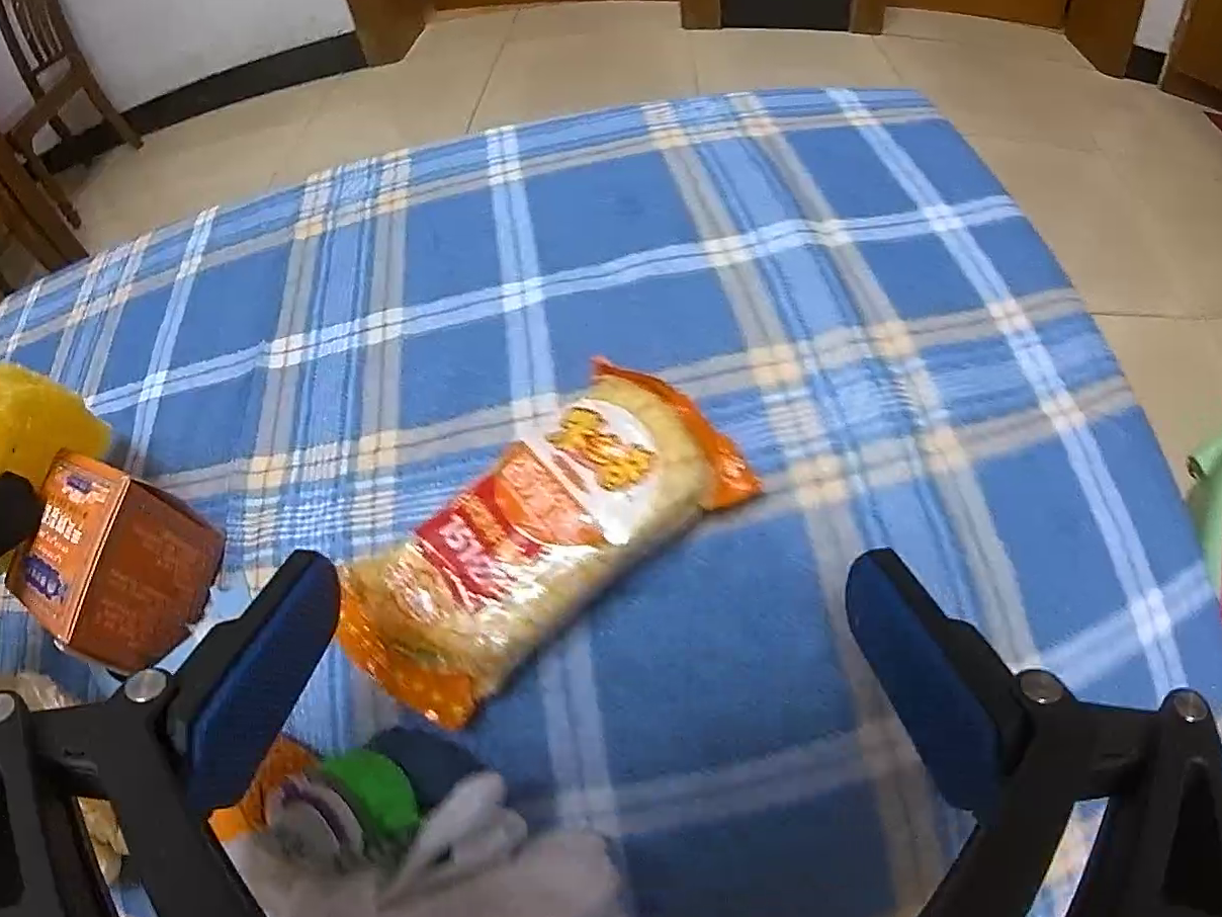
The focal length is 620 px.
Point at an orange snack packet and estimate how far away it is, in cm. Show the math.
Position in the image: (596, 486)
Opposite edges: (483, 476), (584, 605)
Size in pixels = sqrt((584 - 483)^2 + (605 - 476)^2) = 164 px
Physical size ≈ 3.6 cm
Depth = focal length * physical size / size in pixels = 620 * 3.6 / 164 = 13.6 cm
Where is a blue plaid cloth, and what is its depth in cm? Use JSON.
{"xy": [315, 357], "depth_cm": 19.4}
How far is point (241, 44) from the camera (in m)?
1.469
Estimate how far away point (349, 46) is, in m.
1.506
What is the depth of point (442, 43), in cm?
156.5
